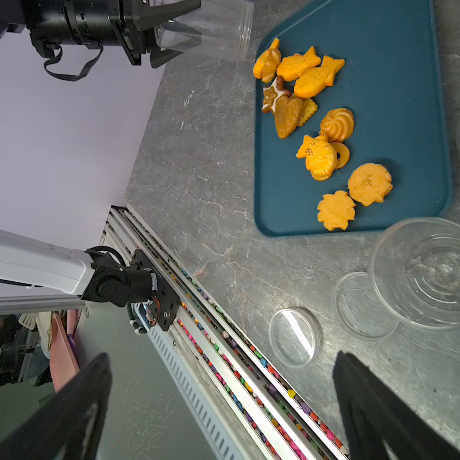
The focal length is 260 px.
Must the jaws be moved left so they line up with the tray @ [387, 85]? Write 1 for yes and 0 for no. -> 0
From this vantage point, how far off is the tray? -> 11.4in.
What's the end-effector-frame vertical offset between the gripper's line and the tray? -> Up 3.5in.
